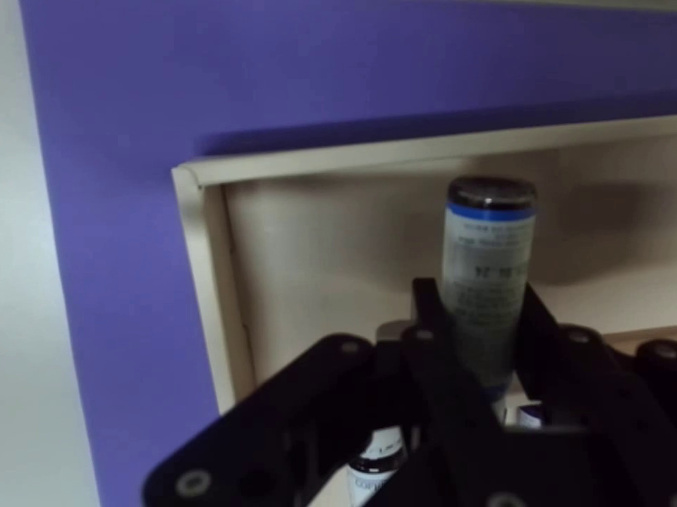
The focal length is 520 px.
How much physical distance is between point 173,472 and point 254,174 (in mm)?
91

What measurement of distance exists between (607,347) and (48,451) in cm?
20.2

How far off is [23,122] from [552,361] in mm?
172

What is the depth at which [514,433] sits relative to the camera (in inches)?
3.58

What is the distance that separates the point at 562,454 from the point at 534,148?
0.10 m

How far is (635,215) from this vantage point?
182mm

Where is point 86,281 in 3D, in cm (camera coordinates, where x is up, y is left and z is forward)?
(-1.0, 8.7, 18.8)

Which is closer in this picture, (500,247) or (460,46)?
(500,247)

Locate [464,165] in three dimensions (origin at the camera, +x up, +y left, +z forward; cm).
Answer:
(3.0, -4.4, 17.6)

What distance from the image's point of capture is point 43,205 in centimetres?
18.0

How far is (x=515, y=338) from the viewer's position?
14.3 cm

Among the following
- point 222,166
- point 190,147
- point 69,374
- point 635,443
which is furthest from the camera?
point 69,374

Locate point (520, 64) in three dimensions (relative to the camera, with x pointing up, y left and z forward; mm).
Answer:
(64, -61, 170)

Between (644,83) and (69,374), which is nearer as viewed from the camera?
(644,83)

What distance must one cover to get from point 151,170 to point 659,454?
0.529ft

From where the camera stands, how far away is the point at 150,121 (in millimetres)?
173

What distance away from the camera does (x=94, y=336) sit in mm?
194

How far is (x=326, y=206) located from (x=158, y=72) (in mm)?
67

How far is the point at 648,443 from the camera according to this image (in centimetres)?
8.0

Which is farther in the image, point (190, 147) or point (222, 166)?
point (190, 147)

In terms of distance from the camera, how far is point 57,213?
181 mm

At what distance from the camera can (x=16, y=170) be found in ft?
0.58

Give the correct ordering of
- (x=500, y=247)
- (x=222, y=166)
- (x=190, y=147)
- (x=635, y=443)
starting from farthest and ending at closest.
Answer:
(x=190, y=147) → (x=222, y=166) → (x=500, y=247) → (x=635, y=443)
